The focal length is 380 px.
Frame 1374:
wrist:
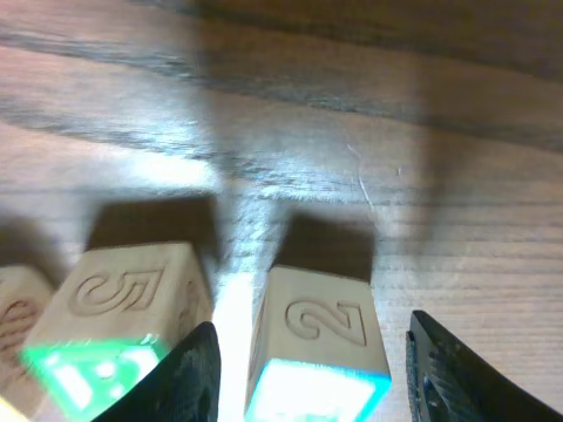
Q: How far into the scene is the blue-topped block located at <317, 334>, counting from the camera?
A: ~8.8 cm
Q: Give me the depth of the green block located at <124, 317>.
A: ~8.2 cm
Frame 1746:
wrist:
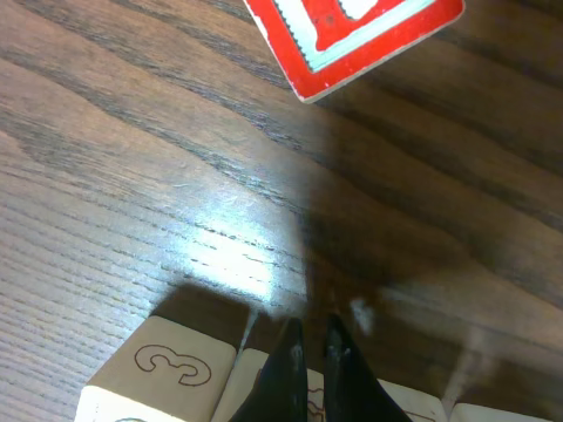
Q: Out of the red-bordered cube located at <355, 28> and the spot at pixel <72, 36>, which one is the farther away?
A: the spot at pixel <72, 36>
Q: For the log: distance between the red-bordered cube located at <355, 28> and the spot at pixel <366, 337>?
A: ~8.2 cm
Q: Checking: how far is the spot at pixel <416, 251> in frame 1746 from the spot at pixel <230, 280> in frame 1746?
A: ~5.2 cm
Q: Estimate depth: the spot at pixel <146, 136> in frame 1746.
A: ~10.3 cm
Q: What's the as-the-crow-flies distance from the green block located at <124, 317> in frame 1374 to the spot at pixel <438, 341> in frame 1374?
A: ~6.5 cm
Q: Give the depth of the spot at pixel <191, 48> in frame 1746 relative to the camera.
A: ~9.5 cm
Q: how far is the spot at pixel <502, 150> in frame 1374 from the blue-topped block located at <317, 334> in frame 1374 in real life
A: ~6.1 cm
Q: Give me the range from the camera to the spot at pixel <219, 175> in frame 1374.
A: ~9.1 cm
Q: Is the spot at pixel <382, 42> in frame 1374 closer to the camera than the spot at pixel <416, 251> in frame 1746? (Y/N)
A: Y
